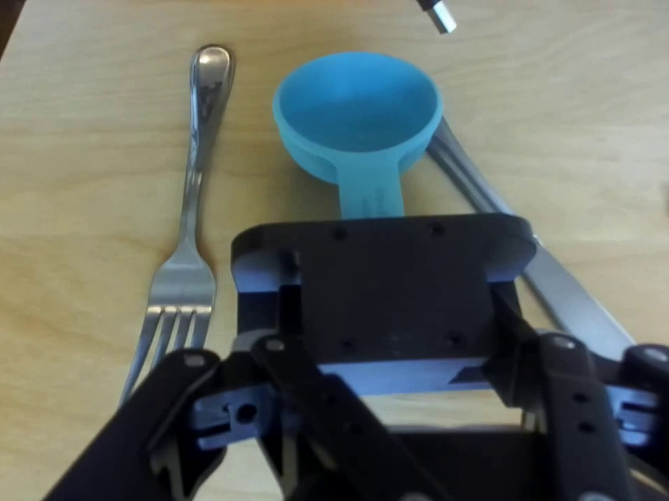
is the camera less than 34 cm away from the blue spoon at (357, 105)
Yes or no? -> yes
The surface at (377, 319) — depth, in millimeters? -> 143 mm
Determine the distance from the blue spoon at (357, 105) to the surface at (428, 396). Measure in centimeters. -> 13.2 cm
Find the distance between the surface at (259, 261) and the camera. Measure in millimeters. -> 156 mm
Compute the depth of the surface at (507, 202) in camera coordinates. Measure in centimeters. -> 24.3 cm
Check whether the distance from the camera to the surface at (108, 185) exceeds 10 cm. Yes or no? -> yes
